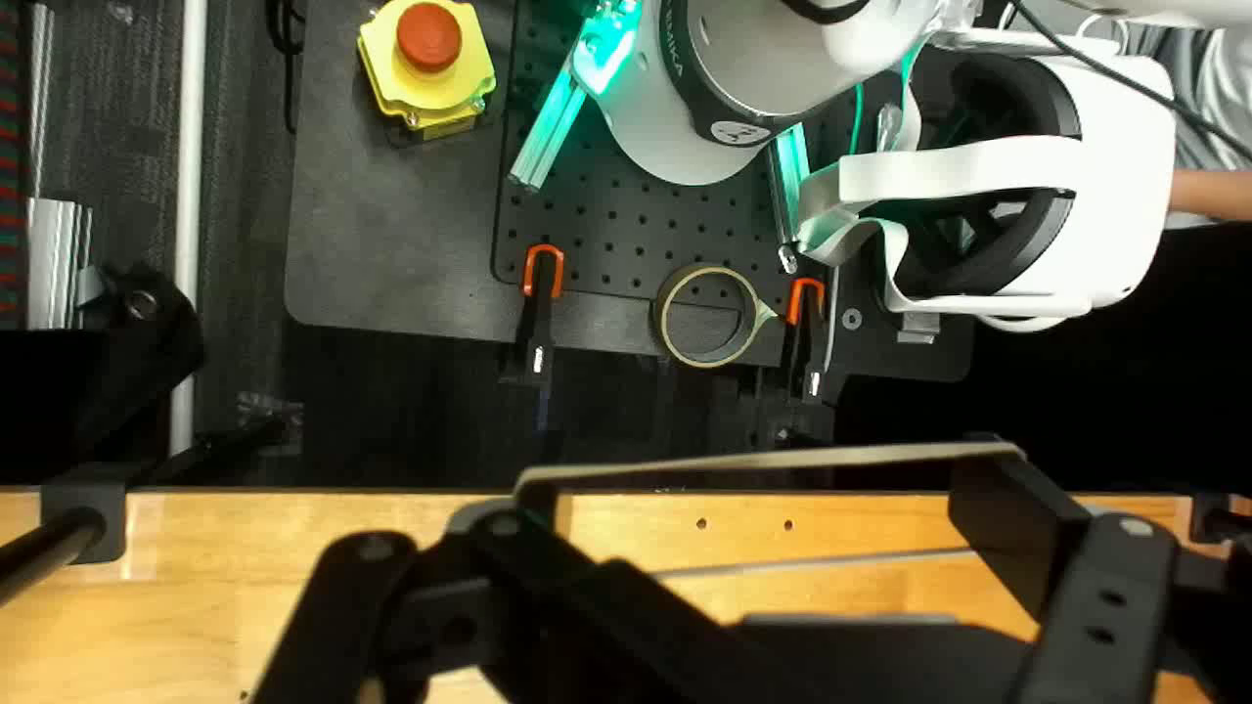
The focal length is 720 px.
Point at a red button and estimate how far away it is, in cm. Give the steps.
Position in the image: (429, 38)
Opposite edges: (396, 38), (462, 38)
Size in the image = 462 − 396 = 66 px
True size ≈ 4.1 cm
Distance from the camera = focal length × true size / size in the image = 720 × 4.1 / 66 = 44.7 cm
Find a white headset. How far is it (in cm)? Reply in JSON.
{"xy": [1124, 206], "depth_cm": 44.8}
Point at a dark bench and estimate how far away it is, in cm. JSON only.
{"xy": [391, 243], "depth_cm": 52.4}
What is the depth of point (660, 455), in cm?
145.7
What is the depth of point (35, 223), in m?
0.828
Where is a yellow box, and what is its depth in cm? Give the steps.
Position in the image: (410, 87)
Opposite edges: (370, 83), (487, 45)
Size in the image = √((487 − 370)² + (83 − 45)²) = 123 px
True size ≈ 8.1 cm
Distance from the camera = focal length × true size / size in the image = 720 × 8.1 / 123 = 47.4 cm
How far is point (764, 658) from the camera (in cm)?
7.8
